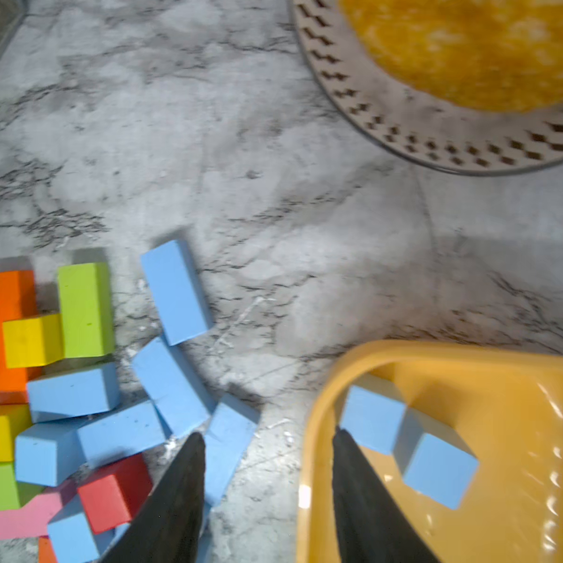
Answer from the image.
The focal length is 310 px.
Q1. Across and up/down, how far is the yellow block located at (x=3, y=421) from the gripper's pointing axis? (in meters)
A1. Left: 0.180 metres / down: 0.090 metres.

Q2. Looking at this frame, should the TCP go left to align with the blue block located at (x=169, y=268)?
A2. Yes.

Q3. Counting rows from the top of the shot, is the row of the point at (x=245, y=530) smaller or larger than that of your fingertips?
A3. Larger.

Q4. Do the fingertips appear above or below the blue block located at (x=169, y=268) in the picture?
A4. Below.

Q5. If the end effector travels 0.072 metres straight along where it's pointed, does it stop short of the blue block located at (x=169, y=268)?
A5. Yes.

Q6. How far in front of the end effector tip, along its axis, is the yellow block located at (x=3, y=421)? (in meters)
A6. 0.084 metres.

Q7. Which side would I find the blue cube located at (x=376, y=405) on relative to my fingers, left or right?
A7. Right.

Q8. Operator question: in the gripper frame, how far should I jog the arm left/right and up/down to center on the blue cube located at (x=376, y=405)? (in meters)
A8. Right: 0.057 metres / down: 0.048 metres.

